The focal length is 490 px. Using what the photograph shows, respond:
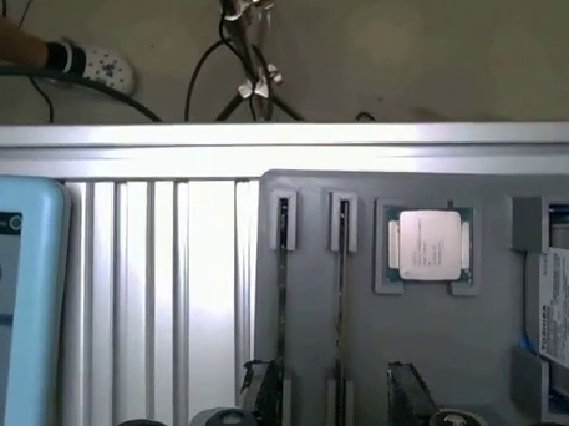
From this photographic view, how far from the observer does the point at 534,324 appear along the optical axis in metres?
0.289

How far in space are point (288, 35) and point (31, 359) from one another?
1045 millimetres

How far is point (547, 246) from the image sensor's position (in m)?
0.272

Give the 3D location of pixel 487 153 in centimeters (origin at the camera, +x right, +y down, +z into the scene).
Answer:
(13.4, -3.9, 31.9)

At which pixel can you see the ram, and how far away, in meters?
(340, 304), 0.305 meters

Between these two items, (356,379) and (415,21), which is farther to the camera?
(415,21)

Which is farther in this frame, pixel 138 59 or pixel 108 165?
pixel 138 59

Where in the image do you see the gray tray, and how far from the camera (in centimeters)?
[491, 344], 30.7 centimeters

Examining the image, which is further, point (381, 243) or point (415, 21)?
point (415, 21)

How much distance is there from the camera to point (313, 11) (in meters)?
1.180

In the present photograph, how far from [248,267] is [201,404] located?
0.092 metres

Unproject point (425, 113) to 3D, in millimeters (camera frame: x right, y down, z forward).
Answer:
(337, -238, 1159)

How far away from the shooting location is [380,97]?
1163mm

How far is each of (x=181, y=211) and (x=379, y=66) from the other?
3.160 ft

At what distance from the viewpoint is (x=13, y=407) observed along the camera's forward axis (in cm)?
28.1

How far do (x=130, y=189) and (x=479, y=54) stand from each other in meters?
1.089

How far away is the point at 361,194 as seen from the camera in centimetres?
30.8

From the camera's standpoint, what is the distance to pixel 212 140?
32.2 centimetres

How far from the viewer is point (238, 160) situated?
32.1 centimetres
